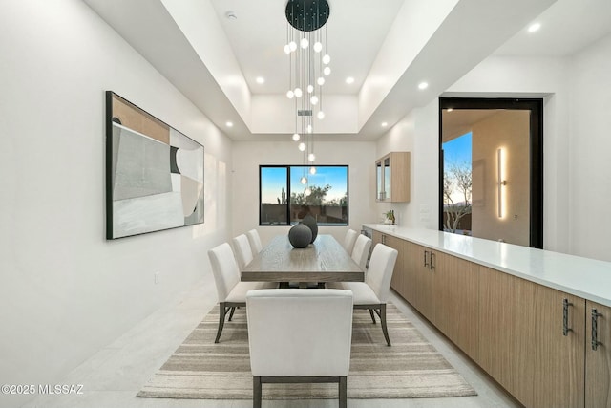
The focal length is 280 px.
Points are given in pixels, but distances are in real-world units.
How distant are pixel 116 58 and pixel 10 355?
2.22m

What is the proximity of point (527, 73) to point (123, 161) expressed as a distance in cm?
510

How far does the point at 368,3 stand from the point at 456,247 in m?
2.67

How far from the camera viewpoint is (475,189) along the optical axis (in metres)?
5.71

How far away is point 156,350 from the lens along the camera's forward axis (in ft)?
7.28

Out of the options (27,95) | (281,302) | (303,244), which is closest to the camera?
(281,302)

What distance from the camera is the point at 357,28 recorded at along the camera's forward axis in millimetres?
3373

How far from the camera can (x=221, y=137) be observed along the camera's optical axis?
5.36 metres

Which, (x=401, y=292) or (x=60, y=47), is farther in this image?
(x=401, y=292)

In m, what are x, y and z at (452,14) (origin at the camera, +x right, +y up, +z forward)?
(1.08, 1.40, 2.04)

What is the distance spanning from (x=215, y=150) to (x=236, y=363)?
384 cm

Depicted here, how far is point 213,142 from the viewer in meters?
4.91

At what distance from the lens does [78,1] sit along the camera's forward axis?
1.96 meters

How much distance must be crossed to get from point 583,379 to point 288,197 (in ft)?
18.1

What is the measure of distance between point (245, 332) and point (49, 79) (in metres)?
2.36

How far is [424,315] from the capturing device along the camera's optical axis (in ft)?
9.04

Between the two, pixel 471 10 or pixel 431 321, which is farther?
pixel 431 321

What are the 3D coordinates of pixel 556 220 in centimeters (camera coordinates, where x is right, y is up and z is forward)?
(347, -23, 383)

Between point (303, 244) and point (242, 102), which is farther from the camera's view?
point (242, 102)

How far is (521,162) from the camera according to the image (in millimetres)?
4398

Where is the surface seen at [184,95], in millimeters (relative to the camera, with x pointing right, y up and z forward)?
(-1592, 1435, 3641)

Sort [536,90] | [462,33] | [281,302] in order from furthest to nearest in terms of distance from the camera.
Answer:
1. [536,90]
2. [462,33]
3. [281,302]

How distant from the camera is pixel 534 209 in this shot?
13.1 ft
